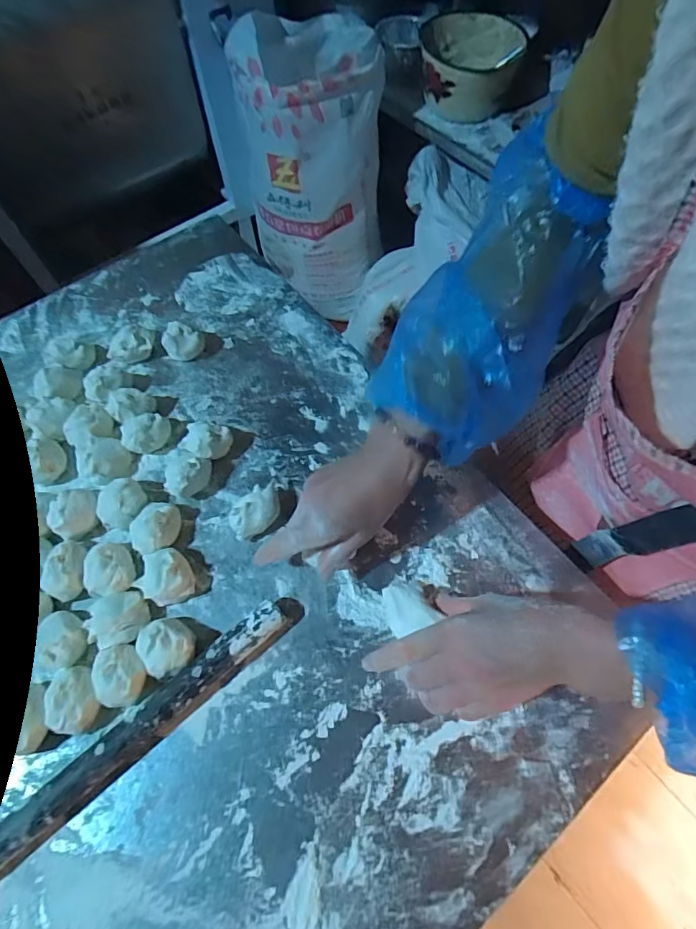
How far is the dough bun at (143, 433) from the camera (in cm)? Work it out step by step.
Edge pixels: (120, 432), (172, 432)
Physical span ≈ 5.6 cm
Span in the image = 172 - 120 = 52 px
Focal length ≈ 470 px
Depth = focal length · physical span / span in the image = 470 · 5.6 / 52 = 50.6 cm
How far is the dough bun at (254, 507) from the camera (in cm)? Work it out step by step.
Edge pixels: (231, 528), (278, 488)
Physical span ≈ 6.2 cm
Span in the image = √((278 - 231)² + (528 - 488)²) = 62 px
Depth = focal length · physical span / span in the image = 470 · 6.2 / 62 = 47.0 cm
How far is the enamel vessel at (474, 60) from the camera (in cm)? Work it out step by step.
Edge pixels: (474, 11), (474, 123)
Physical span ≈ 24.7 cm
Span in the image = 123 - 11 = 112 px
Depth = focal length · physical span / span in the image = 470 · 24.7 / 112 = 103.7 cm
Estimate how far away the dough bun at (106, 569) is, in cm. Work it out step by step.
Edge pixels: (108, 542), (108, 595)
Physical span ≈ 5.1 cm
Span in the image = 595 - 542 = 53 px
Depth = focal length · physical span / span in the image = 470 · 5.1 / 53 = 45.2 cm
